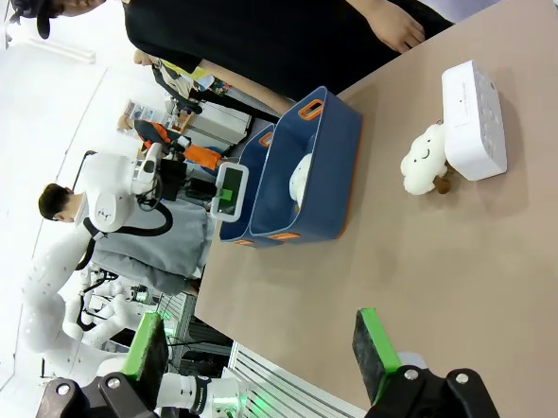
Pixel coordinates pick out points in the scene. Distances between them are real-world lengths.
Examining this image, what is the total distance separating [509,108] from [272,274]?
1.881 ft

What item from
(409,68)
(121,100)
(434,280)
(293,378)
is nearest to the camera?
(434,280)

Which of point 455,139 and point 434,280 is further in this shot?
point 434,280

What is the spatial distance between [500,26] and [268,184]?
1.748ft

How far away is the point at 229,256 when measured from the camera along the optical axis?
3.435ft

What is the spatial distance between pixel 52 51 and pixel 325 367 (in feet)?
17.682

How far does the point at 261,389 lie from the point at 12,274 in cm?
421.7

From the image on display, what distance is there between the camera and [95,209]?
2.206 feet

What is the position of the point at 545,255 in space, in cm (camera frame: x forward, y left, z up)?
(25.8, -25.6, -4.2)

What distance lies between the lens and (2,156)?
11.393 ft

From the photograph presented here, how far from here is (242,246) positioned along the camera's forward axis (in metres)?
0.976

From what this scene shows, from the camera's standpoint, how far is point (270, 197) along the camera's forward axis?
2.360 feet

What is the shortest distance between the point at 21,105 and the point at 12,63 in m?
0.740

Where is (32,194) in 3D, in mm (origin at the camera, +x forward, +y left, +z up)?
(3660, 3203, 224)

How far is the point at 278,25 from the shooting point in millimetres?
687

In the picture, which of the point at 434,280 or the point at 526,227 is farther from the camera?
the point at 434,280

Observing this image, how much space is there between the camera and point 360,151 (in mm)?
601

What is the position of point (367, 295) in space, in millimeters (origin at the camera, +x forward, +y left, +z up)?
(470, -126, -123)

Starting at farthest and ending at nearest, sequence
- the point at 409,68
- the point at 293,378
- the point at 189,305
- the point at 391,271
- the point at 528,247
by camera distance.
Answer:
the point at 189,305
the point at 293,378
the point at 409,68
the point at 391,271
the point at 528,247

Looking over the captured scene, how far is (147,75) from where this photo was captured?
14.711 ft

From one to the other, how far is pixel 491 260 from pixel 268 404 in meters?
0.768

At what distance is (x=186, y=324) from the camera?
2048 millimetres
